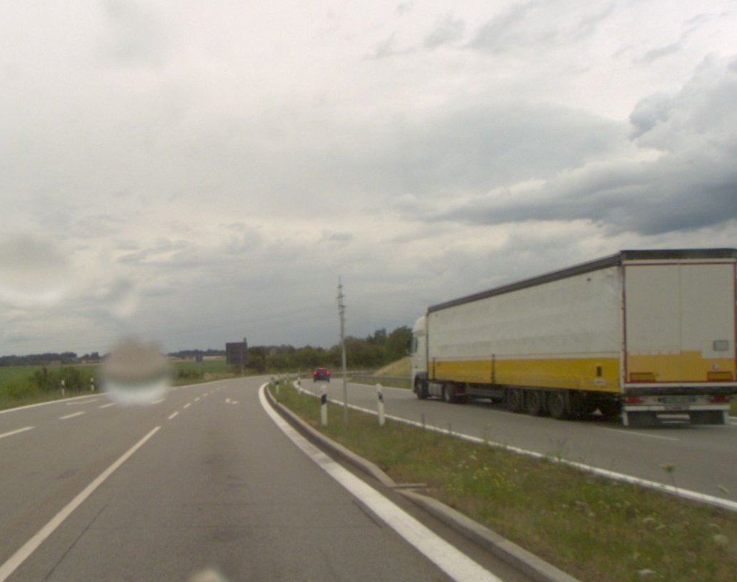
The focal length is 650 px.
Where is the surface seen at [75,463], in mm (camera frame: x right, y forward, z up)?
(-5000, 10012, -2920)

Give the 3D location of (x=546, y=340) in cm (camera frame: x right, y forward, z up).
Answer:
(458, 1975, -148)

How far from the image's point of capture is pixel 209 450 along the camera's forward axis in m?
12.2

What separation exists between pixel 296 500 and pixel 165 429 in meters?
9.59

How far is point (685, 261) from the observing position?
52.0ft

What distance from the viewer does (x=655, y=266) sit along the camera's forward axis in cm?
1574

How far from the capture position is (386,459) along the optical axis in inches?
441

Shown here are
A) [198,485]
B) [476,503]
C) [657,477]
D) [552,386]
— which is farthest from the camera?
[552,386]

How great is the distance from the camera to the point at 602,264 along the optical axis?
17.5 m

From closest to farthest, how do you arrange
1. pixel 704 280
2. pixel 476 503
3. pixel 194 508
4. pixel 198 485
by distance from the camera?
pixel 194 508 < pixel 476 503 < pixel 198 485 < pixel 704 280

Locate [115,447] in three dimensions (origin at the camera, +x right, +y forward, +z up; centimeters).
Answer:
(-517, 1223, -318)

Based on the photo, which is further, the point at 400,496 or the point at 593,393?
the point at 593,393

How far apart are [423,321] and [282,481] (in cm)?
2207

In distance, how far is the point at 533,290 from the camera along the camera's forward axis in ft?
67.6

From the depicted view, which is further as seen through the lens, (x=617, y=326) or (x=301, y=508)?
(x=617, y=326)

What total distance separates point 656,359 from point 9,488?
12847 mm

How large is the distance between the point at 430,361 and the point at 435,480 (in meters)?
20.1

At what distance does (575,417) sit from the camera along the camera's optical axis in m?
18.4

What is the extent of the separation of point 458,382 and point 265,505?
21812 mm

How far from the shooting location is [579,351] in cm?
1812

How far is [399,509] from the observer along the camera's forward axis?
7346 millimetres

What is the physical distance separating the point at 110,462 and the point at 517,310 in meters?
14.4

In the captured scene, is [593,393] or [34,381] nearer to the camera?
[593,393]
